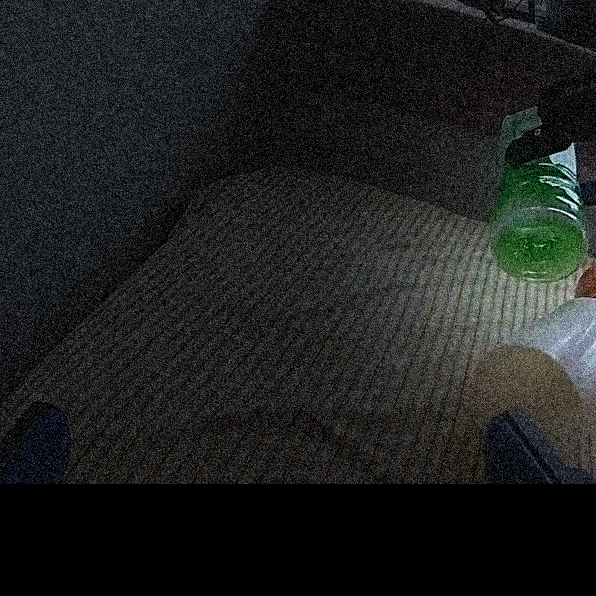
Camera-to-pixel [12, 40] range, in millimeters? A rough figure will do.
253
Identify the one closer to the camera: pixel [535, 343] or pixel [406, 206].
pixel [535, 343]
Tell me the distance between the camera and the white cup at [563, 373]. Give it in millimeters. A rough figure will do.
214
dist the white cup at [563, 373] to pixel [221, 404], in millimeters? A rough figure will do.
170
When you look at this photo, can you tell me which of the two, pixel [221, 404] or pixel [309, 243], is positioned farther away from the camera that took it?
pixel [309, 243]
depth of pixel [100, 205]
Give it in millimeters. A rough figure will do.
390
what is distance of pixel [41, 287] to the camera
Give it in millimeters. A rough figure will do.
342
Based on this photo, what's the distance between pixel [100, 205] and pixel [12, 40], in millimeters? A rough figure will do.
165
